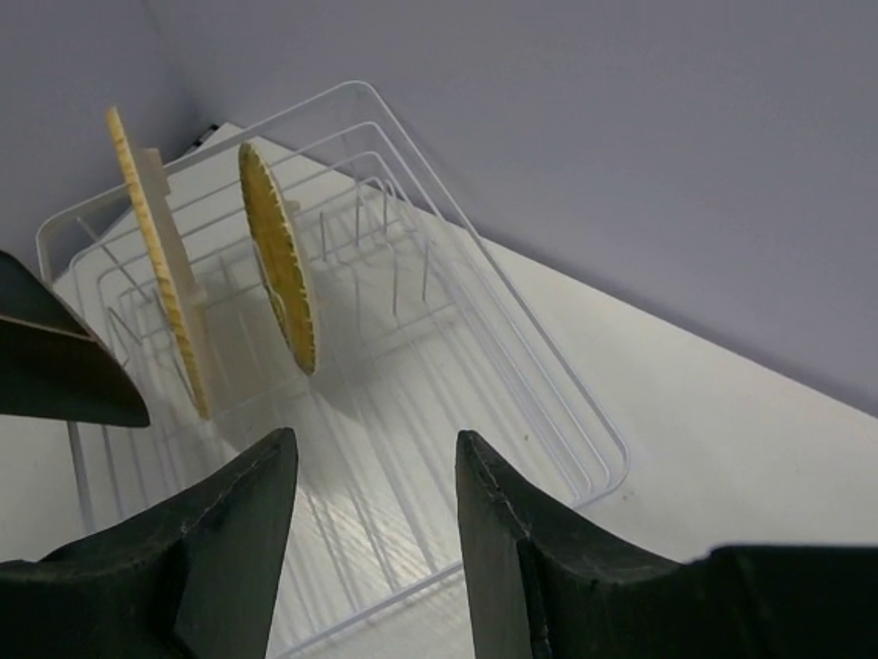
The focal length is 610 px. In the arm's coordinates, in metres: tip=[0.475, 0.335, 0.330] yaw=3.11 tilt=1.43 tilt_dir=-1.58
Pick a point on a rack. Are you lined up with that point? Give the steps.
Rack: pixel (436, 351)
Spot straight below the gripper: (471, 631)
Offset right in the image ≈ -0.016 m
Offset up in the image ≈ 0.217 m
Image right, in the arm's axes = (cos(yaw), sin(yaw)) = (cos(3.11), sin(3.11)) = (-1.000, 0.032)
Image up, in the arm's axes = (-sin(yaw), cos(yaw)) = (-0.032, -1.000)
Move = offset right × image right + offset up × image up = -0.016 × (-1.000, 0.032) + 0.217 × (-0.032, -1.000) = (0.009, -0.218) m
Target = tip + move = (0.475, 0.335) + (0.009, -0.218) = (0.484, 0.117) m
Distance to move = √(0.009² + (-0.218)²) = 0.218 m
Lined up (within 0.02 m)? 0.218 ≥ 0.02, so no
